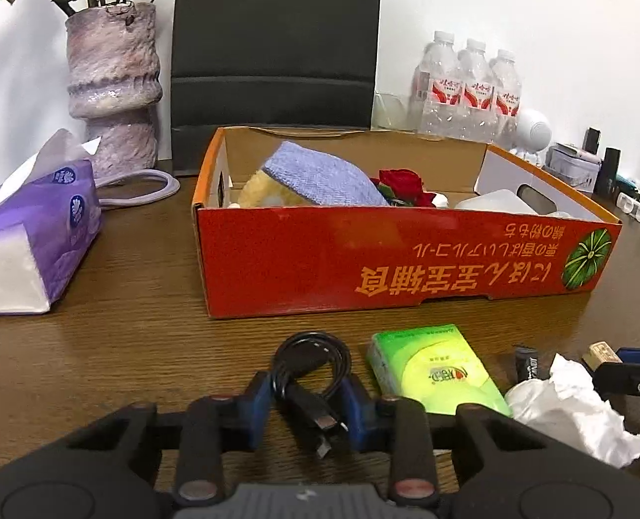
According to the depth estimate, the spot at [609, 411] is 10.3 cm from the camera.
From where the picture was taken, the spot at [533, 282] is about 24.8 cm away.
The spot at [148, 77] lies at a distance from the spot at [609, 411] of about 53.9 cm.
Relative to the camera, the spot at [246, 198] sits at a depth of 27.7 cm.
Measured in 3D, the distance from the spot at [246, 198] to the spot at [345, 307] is 11.6 cm.
